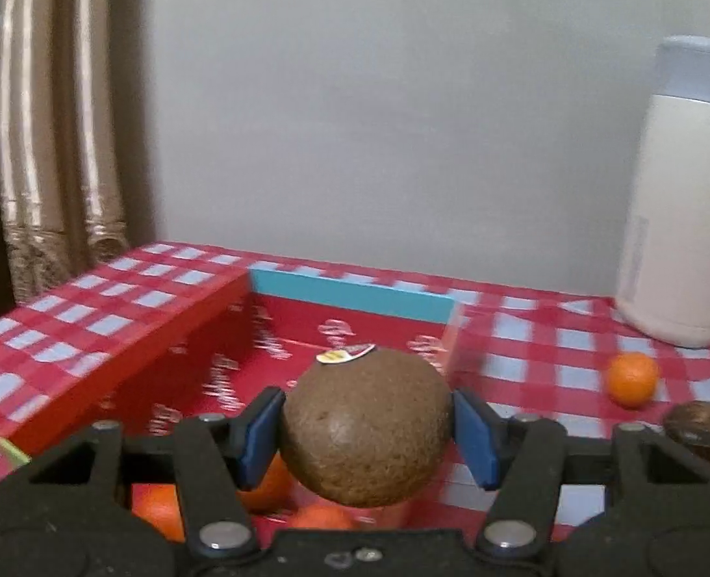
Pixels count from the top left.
the spot at pixel (x=626, y=357) distance from viewpoint:
28.5 cm
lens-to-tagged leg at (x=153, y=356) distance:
not visible
open cardboard box pixel:
(x=134, y=353)
